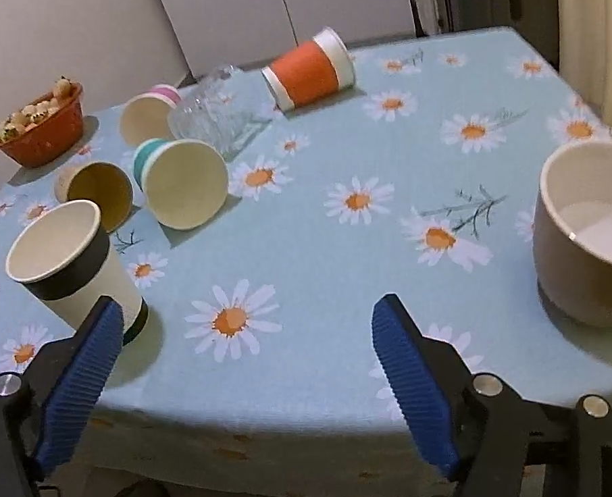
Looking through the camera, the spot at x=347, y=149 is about 14.8 in away.
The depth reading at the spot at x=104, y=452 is 14.5 in.
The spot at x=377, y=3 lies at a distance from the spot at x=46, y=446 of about 68.1 in.
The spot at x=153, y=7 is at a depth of 56.9 in.
